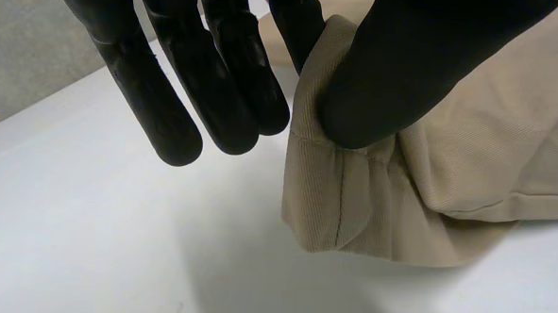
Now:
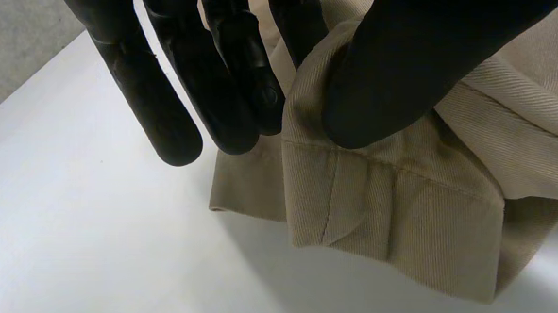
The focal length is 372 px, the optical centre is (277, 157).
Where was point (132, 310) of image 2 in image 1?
[163, 266]
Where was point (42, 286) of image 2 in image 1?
[85, 237]
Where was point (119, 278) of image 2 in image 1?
[155, 240]
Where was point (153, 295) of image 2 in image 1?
[183, 257]
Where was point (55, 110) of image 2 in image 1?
[115, 101]
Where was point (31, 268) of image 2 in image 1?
[76, 222]
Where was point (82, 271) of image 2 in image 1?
[122, 231]
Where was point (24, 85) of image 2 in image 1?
[88, 76]
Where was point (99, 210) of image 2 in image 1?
[145, 186]
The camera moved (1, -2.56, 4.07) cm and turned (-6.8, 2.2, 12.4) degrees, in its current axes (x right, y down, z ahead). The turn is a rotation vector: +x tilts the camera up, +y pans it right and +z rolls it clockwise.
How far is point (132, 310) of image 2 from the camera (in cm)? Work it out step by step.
Same point in image 1: (163, 266)
Lens distortion: small
With the camera's turn undone = (163, 266) rotated by (6.8, -2.2, -12.4) degrees = (172, 243)
Disparity in y = 243 - 310 = -67 px
Pixels from centre = 243 - 157 = 86 px
Depth = (focal length * move down - pixels from centre * move ahead) / disparity = (372 * (-2.56) - 86 * 4.07) / (-67) = (-952.32 - 350.02) / (-67) = -1302.34 / (-67) = 19.4 cm
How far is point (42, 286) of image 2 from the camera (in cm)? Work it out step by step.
Same point in image 1: (85, 237)
Lens distortion: small
With the camera's turn undone = (85, 237) rotated by (6.8, -2.2, -12.4) degrees = (89, 234)
Disparity in y = 234 - 286 = -52 px
Pixels from centre = 234 - 157 = 77 px
Depth = (focal length * move down - pixels from centre * move ahead) / disparity = (372 * (-2.56) - 77 * 4.07) / (-52) = (-952.32 - 313.39) / (-52) = -1265.71 / (-52) = 24.3 cm
